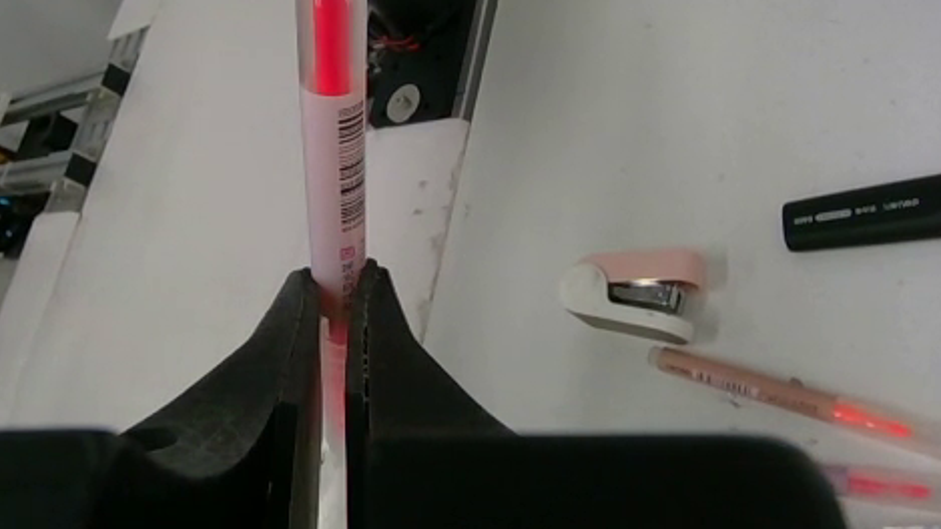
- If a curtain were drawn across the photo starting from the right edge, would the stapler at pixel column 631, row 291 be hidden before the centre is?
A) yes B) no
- A)
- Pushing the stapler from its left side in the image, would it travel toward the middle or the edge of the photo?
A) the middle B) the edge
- B)
